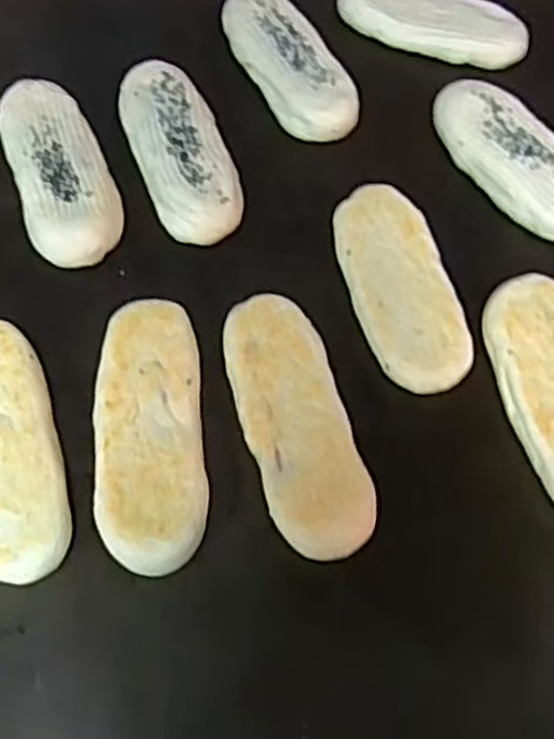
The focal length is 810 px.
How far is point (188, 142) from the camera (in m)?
0.548
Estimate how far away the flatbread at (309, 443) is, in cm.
47.1
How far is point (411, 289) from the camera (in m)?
0.508
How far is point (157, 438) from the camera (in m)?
0.454
